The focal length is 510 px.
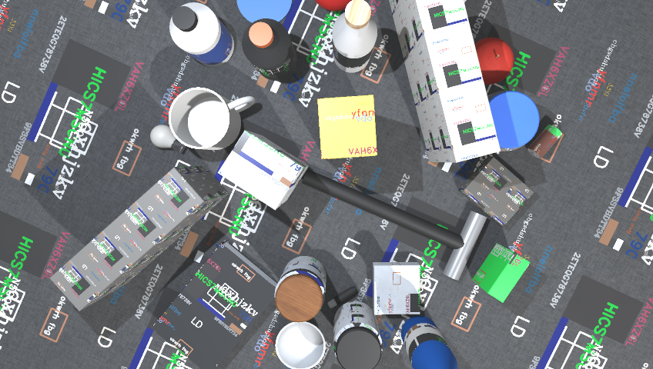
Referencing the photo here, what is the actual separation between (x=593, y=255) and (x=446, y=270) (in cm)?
24.2

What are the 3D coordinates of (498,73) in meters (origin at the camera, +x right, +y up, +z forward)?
(0.256, 0.165, 0.759)

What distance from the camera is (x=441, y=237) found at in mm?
805

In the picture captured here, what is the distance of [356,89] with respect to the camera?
2.695ft

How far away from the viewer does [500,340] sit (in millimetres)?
837

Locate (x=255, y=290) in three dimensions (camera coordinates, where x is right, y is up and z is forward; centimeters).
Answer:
(-11.2, -16.7, 80.5)

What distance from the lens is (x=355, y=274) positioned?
0.836m

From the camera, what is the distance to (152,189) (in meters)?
0.674

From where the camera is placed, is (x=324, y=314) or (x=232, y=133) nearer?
(x=232, y=133)

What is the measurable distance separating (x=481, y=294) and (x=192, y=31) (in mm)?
596

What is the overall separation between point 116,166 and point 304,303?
39.0 centimetres

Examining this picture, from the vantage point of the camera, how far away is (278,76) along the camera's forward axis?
0.786 m

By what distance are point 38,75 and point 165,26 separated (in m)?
0.221

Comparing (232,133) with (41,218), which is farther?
(41,218)

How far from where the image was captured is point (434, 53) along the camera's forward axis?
24.99 inches

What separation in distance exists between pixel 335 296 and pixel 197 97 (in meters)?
0.386

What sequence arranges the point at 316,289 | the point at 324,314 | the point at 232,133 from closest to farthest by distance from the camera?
the point at 316,289 → the point at 232,133 → the point at 324,314

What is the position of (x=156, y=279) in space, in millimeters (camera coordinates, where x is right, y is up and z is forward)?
(-280, -157, 842)

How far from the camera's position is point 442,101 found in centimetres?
63.7

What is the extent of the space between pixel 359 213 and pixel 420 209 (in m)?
0.100

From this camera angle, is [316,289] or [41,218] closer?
[316,289]

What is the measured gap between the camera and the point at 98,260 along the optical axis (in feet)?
2.230

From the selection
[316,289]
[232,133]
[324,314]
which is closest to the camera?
[316,289]
